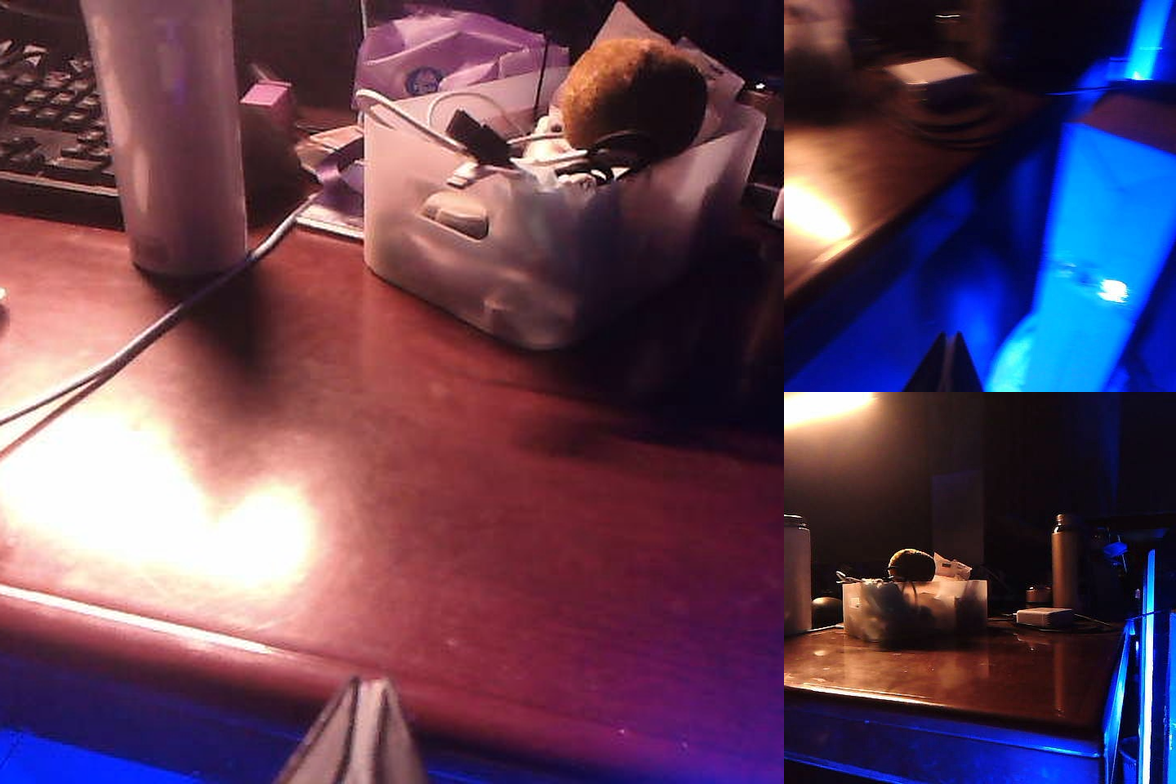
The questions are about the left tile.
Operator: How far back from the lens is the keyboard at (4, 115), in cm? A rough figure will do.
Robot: about 53 centimeters
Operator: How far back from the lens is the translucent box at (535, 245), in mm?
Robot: about 346 millimeters
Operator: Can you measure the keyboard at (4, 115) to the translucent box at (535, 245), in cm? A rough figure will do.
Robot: about 40 centimeters
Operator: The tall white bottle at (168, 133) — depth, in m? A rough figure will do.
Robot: about 0.37 meters
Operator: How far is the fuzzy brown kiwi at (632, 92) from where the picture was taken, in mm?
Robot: about 337 millimeters
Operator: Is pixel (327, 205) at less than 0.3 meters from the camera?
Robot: nope
